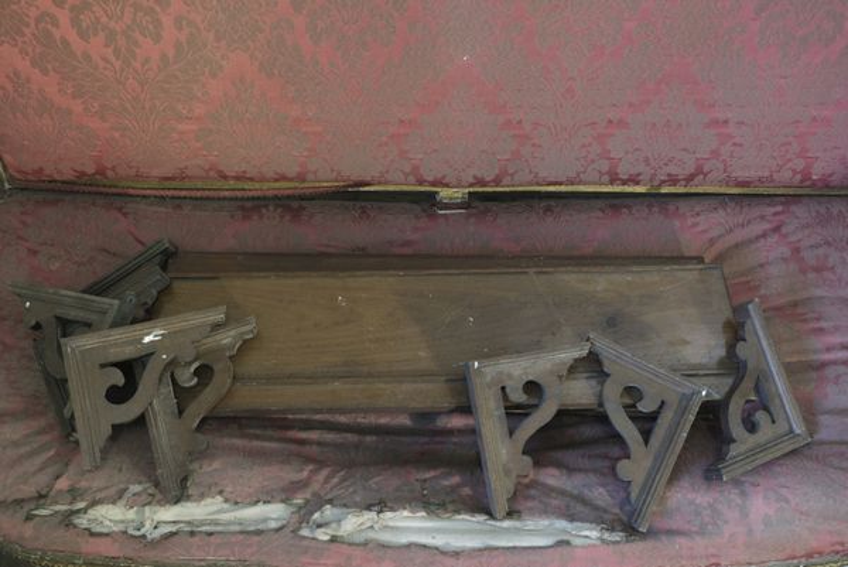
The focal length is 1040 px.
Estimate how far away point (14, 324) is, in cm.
147.2
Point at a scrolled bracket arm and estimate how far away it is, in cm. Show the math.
Position in the image: (768, 399)
Edge pixels: (755, 467), (758, 301)
Size in the image = √((758 - 755)² + (467 - 301)²) = 166 px
Actual size ≈ 22.0 cm
Distance from the camera = focal length · actual size / size in the image = 1040 · 22.0 / 166 = 137.8 cm
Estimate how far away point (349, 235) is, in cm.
155.5
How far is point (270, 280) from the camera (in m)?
1.453
